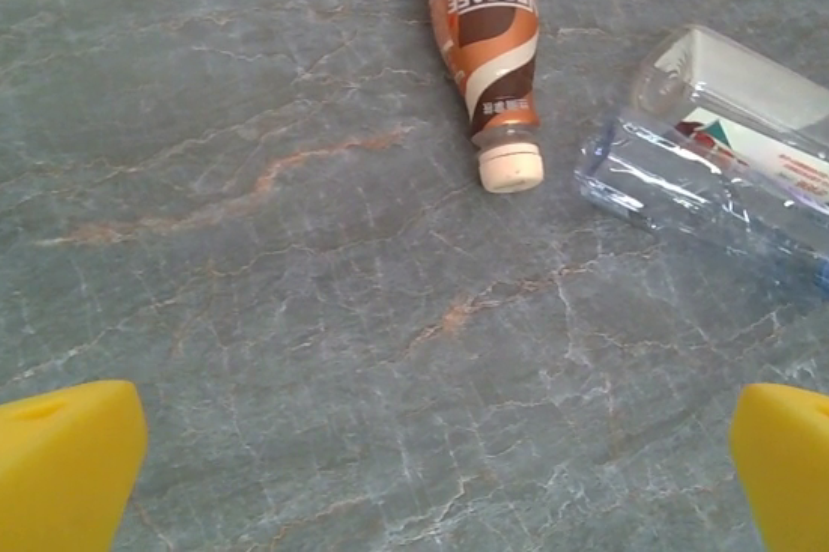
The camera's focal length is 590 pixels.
To face the brown-and-orange bottle head-on, the hand should translate 2.4 centimetres right and 2.0 centimetres up.
